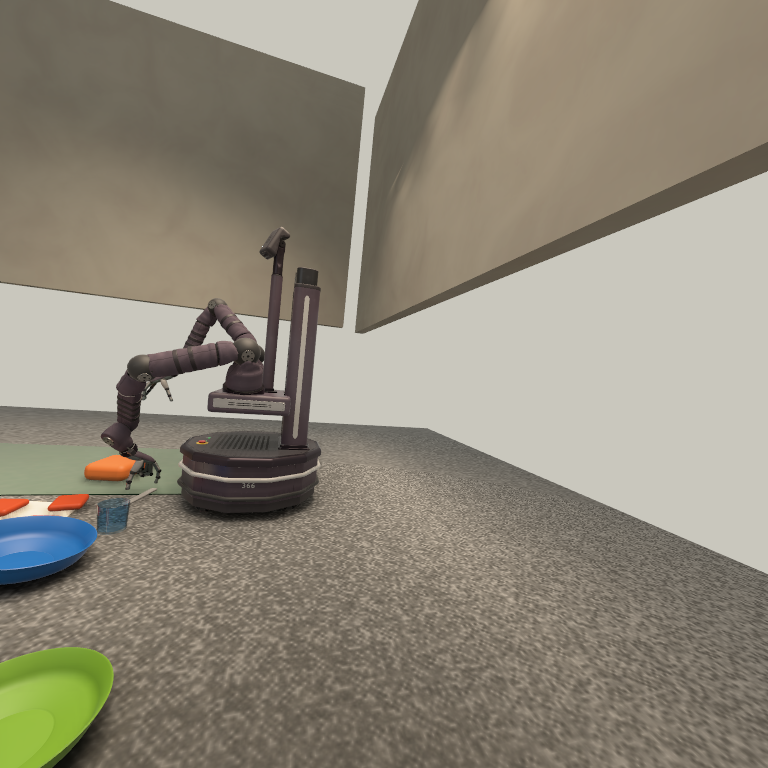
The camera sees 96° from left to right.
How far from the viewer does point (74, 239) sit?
2370mm

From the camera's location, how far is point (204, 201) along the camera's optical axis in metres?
2.58

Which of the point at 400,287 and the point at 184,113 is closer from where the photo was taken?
the point at 400,287

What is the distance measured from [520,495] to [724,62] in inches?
74.90

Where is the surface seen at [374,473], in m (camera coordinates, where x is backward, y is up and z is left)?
(-2.191, -0.568, 0.060)

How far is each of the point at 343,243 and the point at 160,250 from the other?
4.458 feet

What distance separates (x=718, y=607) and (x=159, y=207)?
11.877 ft

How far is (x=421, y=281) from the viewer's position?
1.71m

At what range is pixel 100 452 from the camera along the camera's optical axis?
2062 mm

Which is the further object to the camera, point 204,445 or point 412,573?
point 204,445

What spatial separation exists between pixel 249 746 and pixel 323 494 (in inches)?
46.29

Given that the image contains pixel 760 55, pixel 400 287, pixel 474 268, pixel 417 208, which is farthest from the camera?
pixel 400 287

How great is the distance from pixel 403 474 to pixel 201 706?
65.94 inches

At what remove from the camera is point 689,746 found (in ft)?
2.07

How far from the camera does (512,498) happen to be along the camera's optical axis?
6.420ft

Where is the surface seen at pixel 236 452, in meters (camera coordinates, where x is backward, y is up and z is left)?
(-1.401, -0.278, 0.599)

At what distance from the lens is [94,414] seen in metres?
3.25

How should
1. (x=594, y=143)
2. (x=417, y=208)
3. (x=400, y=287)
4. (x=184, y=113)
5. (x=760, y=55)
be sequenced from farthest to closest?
(x=184, y=113), (x=400, y=287), (x=417, y=208), (x=594, y=143), (x=760, y=55)

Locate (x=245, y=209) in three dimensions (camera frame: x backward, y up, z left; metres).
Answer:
(-2.663, 1.347, 1.069)

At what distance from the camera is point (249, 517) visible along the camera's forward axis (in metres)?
1.40

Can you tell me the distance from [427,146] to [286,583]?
80.44 inches

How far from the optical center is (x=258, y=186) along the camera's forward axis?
268.1cm

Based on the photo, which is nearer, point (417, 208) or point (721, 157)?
point (721, 157)
